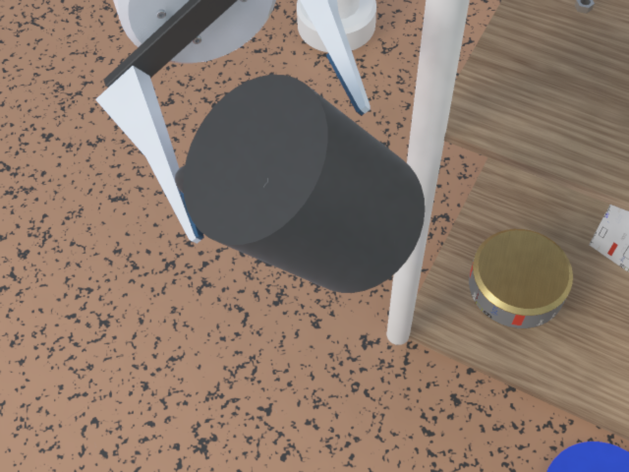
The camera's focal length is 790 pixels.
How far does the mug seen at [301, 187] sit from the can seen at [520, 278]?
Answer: The can seen at [520, 278] and the mug seen at [301, 187] are 43.5 centimeters apart.
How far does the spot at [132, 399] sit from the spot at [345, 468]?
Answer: The spot at [345, 468] and the spot at [132, 399] are 18.9 centimeters apart.
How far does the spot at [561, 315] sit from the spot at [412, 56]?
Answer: The spot at [412, 56] and the spot at [561, 315] are 33.6 centimeters apart.
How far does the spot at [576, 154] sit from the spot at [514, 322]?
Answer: The spot at [514, 322] and the spot at [576, 154] are 26.5 centimeters apart.
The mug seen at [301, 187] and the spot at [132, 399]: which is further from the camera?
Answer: Between the mug seen at [301, 187] and the spot at [132, 399], the more distant from the lens is the spot at [132, 399].
